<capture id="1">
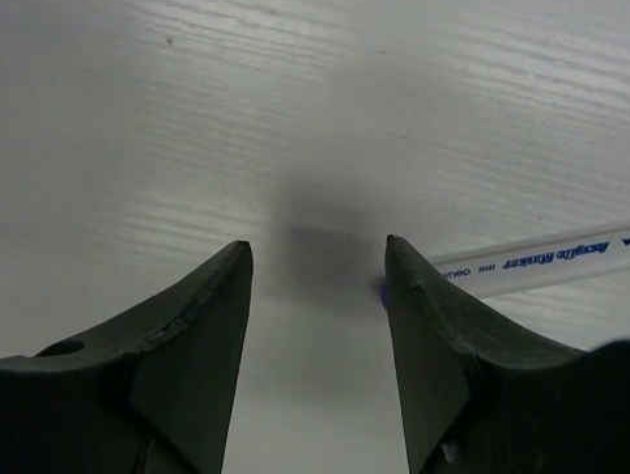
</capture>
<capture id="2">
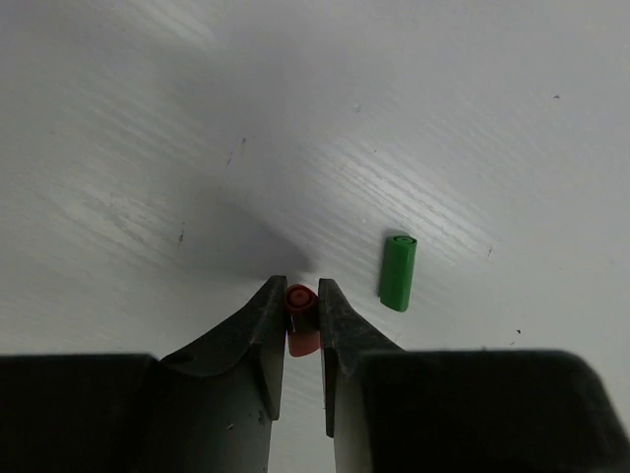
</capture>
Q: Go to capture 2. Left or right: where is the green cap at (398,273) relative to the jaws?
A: It's right for the green cap at (398,273).
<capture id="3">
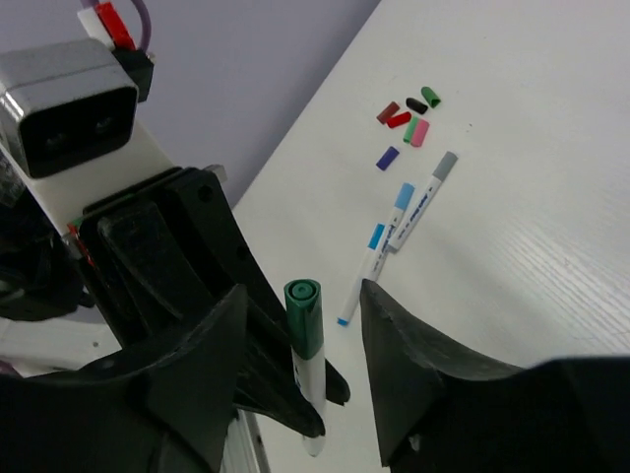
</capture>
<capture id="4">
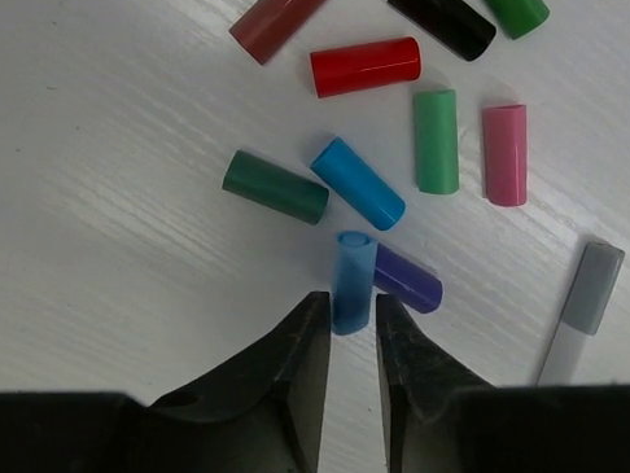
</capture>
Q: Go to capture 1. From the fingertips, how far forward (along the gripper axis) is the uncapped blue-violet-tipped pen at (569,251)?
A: About 0.4 inches along the axis.
